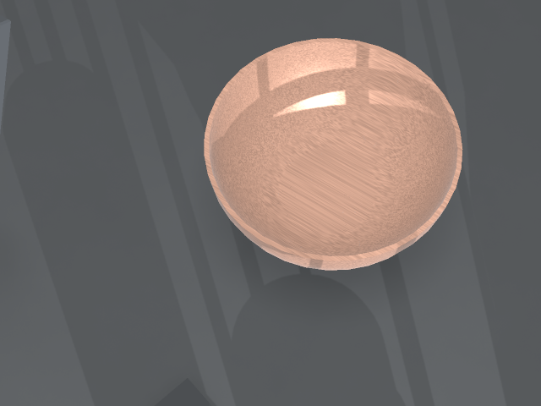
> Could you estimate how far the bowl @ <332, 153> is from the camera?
63.7 cm.
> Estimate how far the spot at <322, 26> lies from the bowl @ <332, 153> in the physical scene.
11.2 cm.
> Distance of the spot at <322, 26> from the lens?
69.2 cm.
